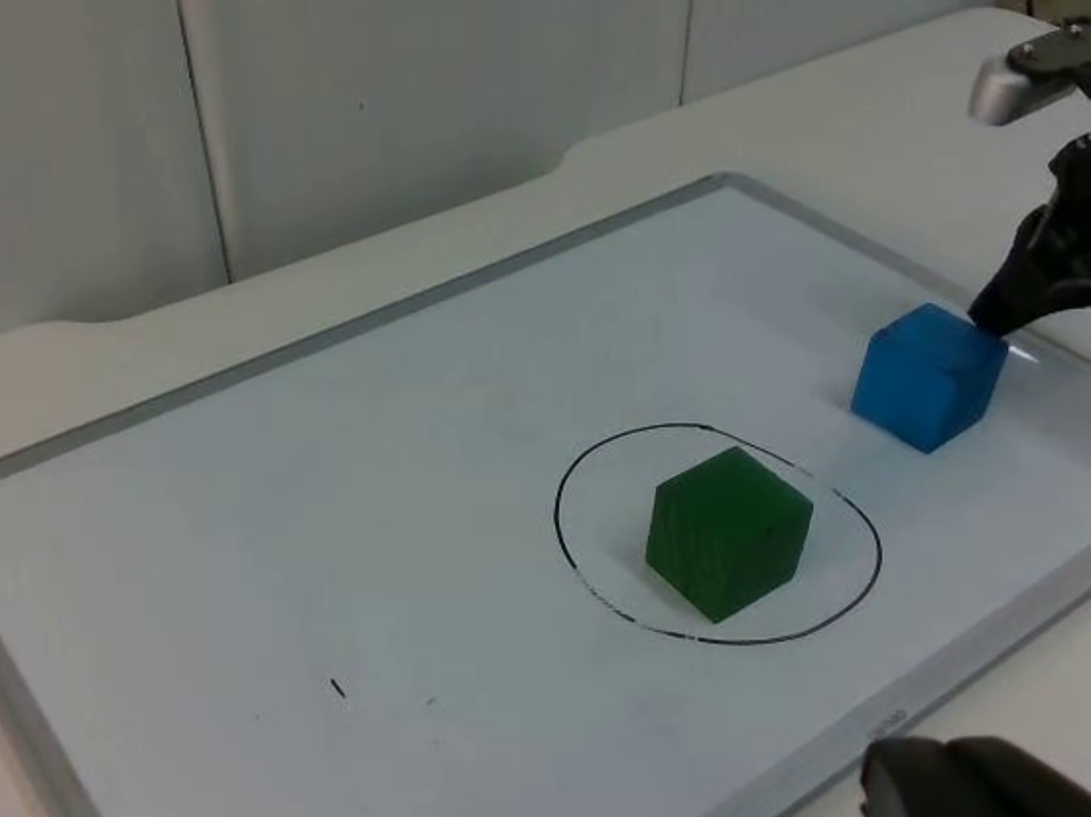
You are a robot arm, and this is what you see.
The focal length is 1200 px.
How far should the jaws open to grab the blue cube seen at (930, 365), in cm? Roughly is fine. ~7 centimeters.
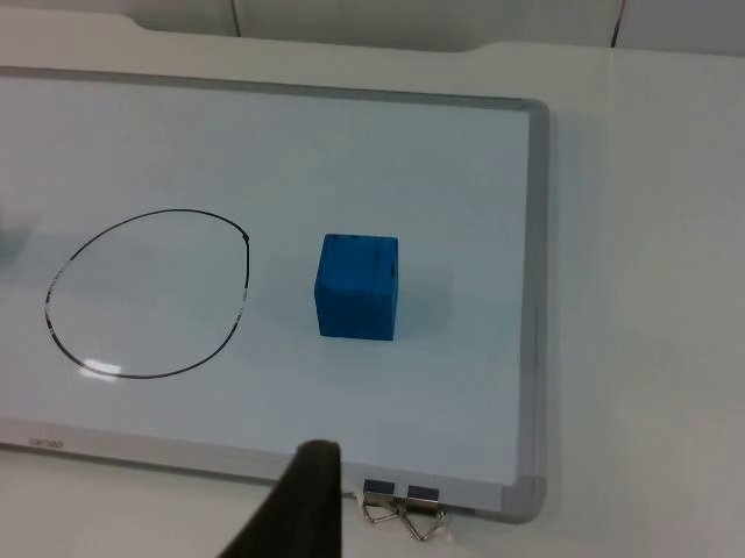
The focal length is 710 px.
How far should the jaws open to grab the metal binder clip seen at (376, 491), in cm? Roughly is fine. ~2 centimeters.
